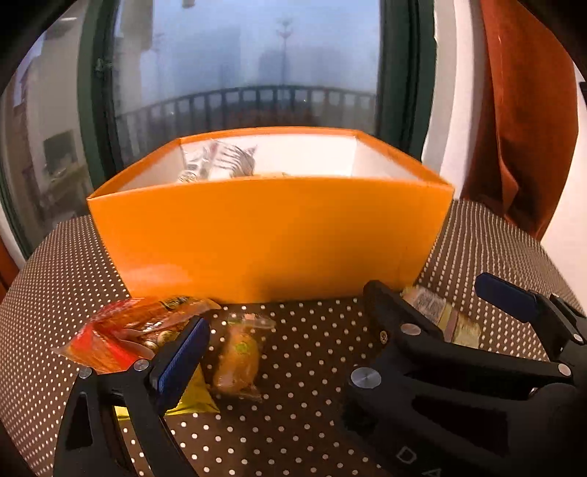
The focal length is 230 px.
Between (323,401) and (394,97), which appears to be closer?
(323,401)

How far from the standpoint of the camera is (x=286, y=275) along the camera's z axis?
0.551ft

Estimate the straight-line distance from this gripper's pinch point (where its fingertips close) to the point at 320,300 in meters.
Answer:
0.086

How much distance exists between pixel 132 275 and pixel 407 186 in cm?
22.0

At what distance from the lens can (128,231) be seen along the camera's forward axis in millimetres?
126

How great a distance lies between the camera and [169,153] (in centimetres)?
27.9

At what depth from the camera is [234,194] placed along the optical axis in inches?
4.71

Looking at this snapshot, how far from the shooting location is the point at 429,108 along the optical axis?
1.313 ft

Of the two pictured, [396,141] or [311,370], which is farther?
[396,141]

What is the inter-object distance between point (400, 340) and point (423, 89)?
59.1 centimetres

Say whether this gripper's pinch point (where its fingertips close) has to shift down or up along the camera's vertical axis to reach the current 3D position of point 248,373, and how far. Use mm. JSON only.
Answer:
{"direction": "down", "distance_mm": 51}

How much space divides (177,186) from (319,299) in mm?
158

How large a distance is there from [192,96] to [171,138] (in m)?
0.128

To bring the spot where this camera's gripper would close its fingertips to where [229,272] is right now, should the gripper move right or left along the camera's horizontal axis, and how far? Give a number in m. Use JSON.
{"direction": "left", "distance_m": 0.049}

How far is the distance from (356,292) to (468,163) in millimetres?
520

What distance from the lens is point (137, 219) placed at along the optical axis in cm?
12.1

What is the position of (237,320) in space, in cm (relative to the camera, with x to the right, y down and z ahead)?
(-5.0, 5.6, 18.2)

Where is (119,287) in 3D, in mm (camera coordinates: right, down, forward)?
(-215, 40, 210)

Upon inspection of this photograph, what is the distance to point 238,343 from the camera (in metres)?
0.159

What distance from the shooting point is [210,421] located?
0.394 feet

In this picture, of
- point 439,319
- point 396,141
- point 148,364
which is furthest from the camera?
point 396,141

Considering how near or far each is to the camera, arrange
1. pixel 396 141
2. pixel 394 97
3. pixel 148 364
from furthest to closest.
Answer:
pixel 396 141, pixel 394 97, pixel 148 364

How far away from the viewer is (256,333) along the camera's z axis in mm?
178

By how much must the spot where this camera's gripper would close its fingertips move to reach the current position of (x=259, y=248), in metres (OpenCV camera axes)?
(-0.024, -0.039, 0.017)

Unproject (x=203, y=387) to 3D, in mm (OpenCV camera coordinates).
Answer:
(-65, 92, 128)

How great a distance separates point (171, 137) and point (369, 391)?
65.7 cm

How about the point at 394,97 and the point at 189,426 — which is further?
the point at 394,97
